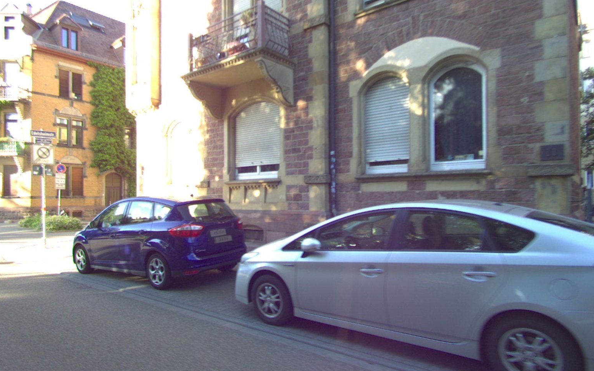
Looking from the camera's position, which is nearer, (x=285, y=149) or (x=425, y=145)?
(x=425, y=145)

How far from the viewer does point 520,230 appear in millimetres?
3431

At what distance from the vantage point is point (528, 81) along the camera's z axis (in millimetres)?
6492

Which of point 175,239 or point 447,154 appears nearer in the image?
point 175,239

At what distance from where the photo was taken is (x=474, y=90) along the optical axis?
7.32 m

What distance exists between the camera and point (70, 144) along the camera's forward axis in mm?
26515

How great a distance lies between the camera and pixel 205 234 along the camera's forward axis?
6.47 meters

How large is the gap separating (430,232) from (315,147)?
455cm

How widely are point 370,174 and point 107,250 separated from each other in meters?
5.40

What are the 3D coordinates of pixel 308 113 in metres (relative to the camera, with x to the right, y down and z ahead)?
(0.26, -1.59, 8.76)

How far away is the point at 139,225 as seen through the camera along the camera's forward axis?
673 centimetres

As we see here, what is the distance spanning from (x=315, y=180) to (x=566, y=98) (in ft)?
15.0

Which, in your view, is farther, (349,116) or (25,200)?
(25,200)

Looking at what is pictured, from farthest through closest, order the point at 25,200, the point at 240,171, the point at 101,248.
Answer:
the point at 25,200 > the point at 240,171 > the point at 101,248

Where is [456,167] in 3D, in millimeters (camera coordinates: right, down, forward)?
(2939, -328, 7323)

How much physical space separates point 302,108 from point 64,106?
2422 cm

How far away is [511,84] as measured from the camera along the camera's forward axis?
6.64m

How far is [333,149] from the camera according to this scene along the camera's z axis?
8500 mm

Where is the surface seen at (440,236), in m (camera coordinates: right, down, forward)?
(1.65, 0.57, 4.54)

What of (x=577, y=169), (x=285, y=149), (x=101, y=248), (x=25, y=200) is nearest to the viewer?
(x=577, y=169)

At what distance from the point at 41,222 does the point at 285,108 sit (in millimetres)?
18257

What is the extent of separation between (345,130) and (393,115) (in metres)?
1.03

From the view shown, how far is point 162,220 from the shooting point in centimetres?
645
